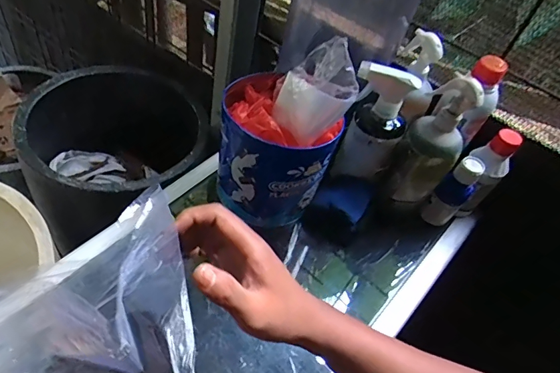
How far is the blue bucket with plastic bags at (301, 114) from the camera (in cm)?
55.9
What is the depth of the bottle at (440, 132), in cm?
55.9
